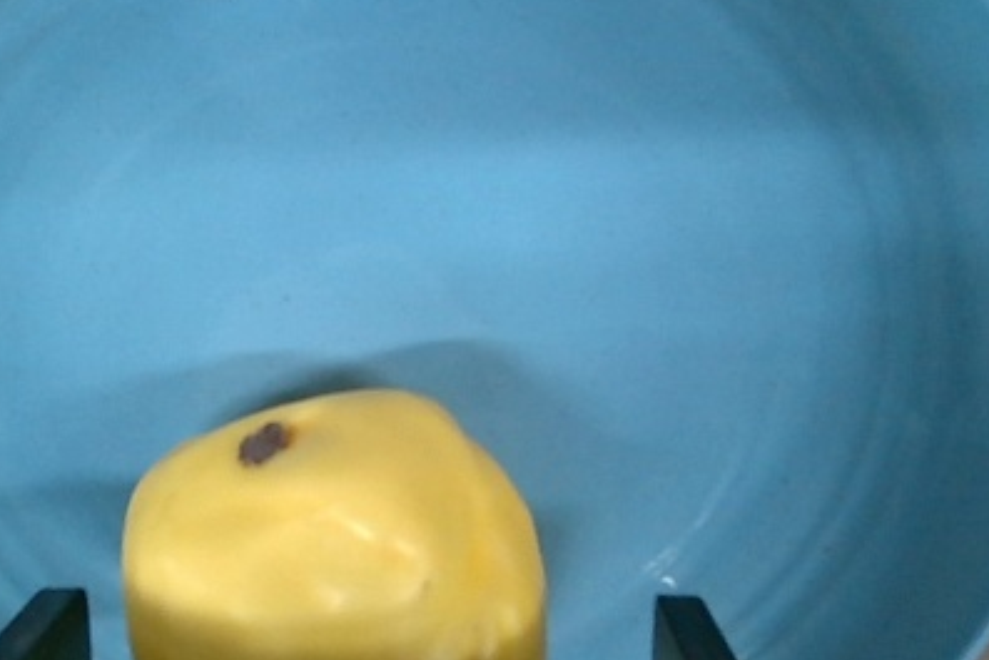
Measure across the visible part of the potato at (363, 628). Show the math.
True span ≈ 5.5 cm
Edge pixels: (133, 646), (545, 615)
Span in the image = sqrt((545 - 133)^2 + (646 - 615)^2) = 413 px
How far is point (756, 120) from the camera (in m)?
0.136
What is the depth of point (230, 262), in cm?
14.3
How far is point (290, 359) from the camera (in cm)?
15.0
